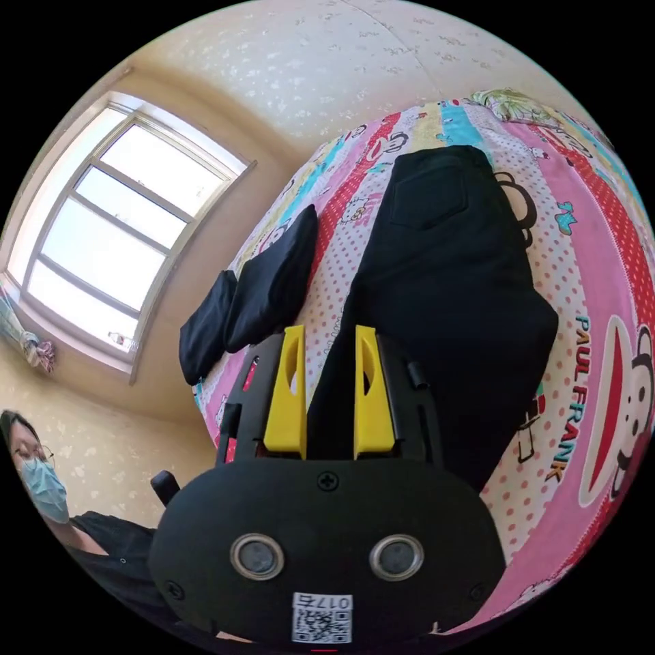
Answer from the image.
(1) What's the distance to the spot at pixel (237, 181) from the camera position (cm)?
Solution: Estimated at 105.7 cm.
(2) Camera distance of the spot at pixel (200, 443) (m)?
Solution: Depth: 1.222 m.
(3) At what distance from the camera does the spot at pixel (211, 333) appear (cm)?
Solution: Roughly 53.6 cm.
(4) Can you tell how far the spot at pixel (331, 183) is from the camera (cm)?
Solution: 55.7 cm from the camera.
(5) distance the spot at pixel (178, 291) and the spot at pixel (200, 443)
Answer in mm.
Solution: Around 1195 mm.
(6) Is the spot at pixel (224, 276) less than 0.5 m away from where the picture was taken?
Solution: No
